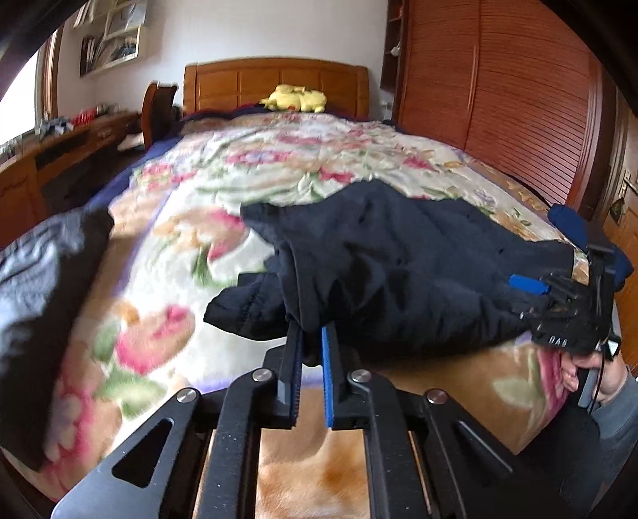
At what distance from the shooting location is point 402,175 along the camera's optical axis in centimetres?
60.7

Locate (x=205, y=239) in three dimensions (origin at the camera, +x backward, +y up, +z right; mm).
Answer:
(-308, 40, -144)

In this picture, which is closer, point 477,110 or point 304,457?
point 304,457

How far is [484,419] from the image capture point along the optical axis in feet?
0.41

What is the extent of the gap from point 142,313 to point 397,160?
2.666 ft

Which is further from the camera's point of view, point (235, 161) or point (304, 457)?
point (235, 161)

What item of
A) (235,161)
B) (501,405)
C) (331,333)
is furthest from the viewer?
(235,161)

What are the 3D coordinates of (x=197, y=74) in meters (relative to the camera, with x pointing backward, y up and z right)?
(-1.199, 1.378, -0.817)

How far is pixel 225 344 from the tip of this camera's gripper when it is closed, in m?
0.09

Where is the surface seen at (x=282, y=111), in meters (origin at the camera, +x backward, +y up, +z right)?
(-1.337, 1.000, -0.195)

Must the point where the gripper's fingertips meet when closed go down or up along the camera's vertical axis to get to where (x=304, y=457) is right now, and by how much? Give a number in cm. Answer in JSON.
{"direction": "down", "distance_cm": 7.5}

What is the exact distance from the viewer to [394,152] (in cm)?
83.6

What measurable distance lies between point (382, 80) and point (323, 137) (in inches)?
50.79

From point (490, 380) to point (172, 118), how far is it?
1673 mm

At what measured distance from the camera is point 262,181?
0.48 metres

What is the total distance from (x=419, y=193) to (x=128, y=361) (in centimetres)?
60.0

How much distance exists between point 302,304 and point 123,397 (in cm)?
16.2

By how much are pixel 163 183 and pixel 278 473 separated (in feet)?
1.94

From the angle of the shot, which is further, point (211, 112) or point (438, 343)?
point (211, 112)

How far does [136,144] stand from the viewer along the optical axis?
1003mm

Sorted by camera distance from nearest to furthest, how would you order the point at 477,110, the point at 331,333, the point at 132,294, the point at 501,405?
the point at 331,333
the point at 501,405
the point at 132,294
the point at 477,110

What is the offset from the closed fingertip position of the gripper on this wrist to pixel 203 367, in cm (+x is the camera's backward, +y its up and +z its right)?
(-3.1, -3.9, -8.1)

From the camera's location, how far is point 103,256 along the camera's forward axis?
26.8 centimetres

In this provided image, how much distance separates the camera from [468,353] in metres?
0.18

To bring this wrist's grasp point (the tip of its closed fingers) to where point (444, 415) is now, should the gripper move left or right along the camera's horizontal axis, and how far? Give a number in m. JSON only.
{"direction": "right", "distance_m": 0.039}

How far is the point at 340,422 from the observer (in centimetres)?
6.3

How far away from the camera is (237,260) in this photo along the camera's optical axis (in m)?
0.28
